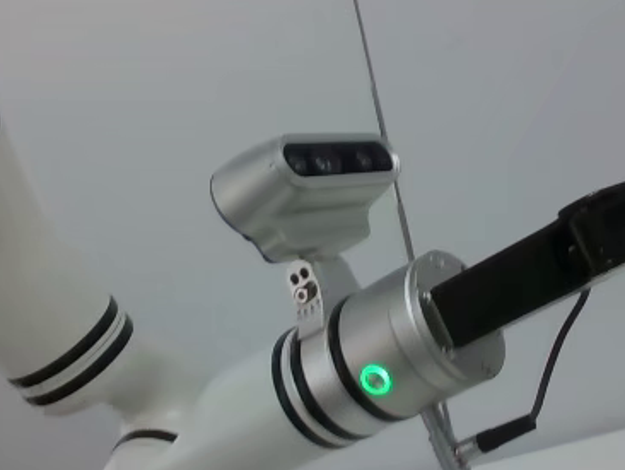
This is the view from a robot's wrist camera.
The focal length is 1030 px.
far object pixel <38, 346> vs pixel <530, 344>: pixel <530, 344>
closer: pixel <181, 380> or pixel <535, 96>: pixel <181, 380>
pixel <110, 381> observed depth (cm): 51.5
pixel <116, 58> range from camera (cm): 77.9
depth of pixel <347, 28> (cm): 78.9
